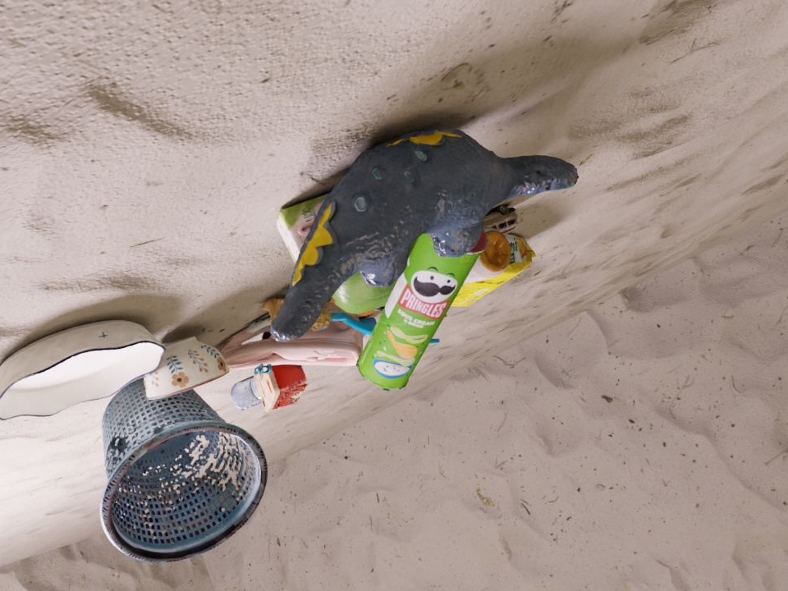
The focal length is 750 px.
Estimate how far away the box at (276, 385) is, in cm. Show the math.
Opposite edges: (254, 383), (307, 383)
Physical span across the view ≈ 9.3 cm
Span in pixels = 307 - 254 = 53 px
Depth = focal length * physical span / span in pixels = 750 * 9.3 / 53 = 131.6 cm
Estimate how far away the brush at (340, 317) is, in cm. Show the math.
Opposite edges: (267, 316), (438, 339)
Physical span across the view ≈ 23.8 cm
Span in pixels = sqrt((438 - 267)^2 + (339 - 316)^2) = 173 px
Depth = focal length * physical span / span in pixels = 750 * 23.8 / 173 = 103.2 cm
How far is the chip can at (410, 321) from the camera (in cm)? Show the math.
Opposite edges: (442, 256), (375, 385)
Physical span across the view ≈ 16.9 cm
Span in pixels = sqrt((442 - 375)^2 + (385 - 256)^2) = 145 px
Depth = focal length * physical span / span in pixels = 750 * 16.9 / 145 = 87.4 cm
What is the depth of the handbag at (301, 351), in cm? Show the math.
Opposite edges: (219, 345), (363, 342)
Physical span across the view ≈ 22.4 cm
Span in pixels = sqrt((363 - 219)^2 + (345 - 342)^2) = 144 px
Depth = focal length * physical span / span in pixels = 750 * 22.4 / 144 = 116.7 cm
